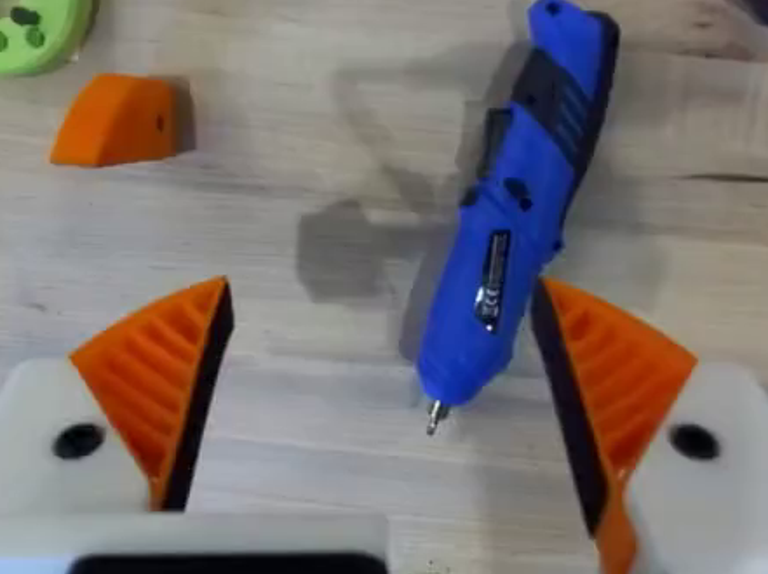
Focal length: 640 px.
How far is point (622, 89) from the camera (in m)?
0.32
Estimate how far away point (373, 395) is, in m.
0.37
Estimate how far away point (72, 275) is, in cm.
36.0
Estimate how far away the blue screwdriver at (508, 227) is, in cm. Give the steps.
Actual size ~ 21.2 cm
Edge pixels: (445, 417), (581, 9)
Apparent size = sqrt((581 - 445)**2 + (417 - 9)**2) = 430 px
Distance = focal length * actual size / apparent size = 640 * 21.2 / 430 = 31.6 cm
